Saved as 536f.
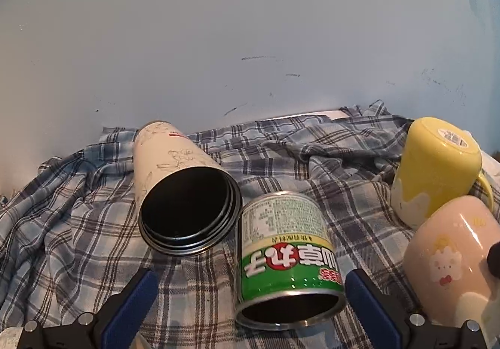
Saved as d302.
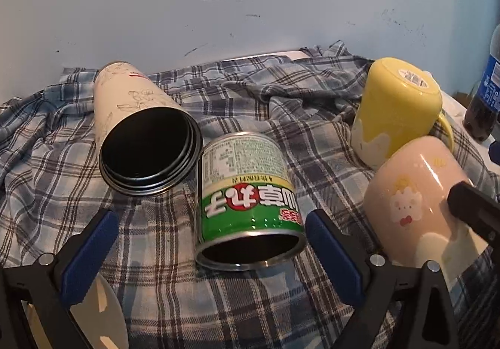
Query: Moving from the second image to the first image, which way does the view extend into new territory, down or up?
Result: up
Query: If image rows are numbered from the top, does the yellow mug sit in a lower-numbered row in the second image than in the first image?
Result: yes
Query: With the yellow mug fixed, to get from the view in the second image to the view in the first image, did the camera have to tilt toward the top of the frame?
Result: yes
